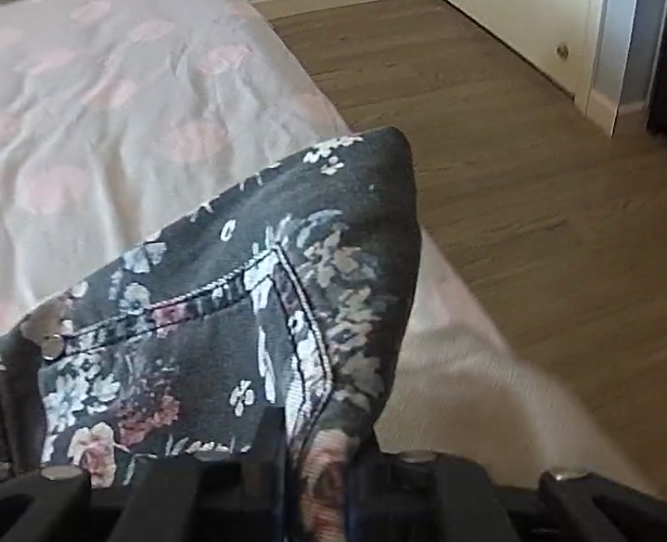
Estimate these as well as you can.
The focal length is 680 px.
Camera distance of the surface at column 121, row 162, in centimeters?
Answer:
It's roughly 63.9 cm from the lens.
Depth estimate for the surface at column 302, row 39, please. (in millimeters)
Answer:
Looks like 1883 mm.
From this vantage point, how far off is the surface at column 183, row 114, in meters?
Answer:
About 0.702 m.
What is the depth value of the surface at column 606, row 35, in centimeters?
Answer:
It's 139.8 cm away.
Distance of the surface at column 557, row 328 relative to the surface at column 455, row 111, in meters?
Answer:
The distance is about 0.684 m.
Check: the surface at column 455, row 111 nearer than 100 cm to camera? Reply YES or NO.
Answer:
NO
